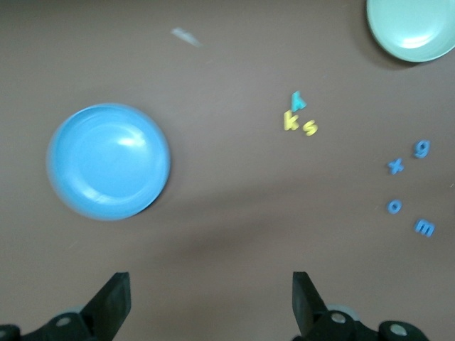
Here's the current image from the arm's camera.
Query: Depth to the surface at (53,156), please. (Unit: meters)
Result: 0.464 meters or so.
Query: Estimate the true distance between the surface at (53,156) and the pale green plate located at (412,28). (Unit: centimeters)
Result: 68.2 centimeters
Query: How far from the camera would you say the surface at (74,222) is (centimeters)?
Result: The surface at (74,222) sits about 50.1 centimeters away.
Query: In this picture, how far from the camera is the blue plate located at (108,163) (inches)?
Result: 19.2 inches or so.
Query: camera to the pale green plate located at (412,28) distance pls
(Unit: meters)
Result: Somewhere near 0.506 meters.
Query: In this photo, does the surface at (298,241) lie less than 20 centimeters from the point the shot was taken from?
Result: no
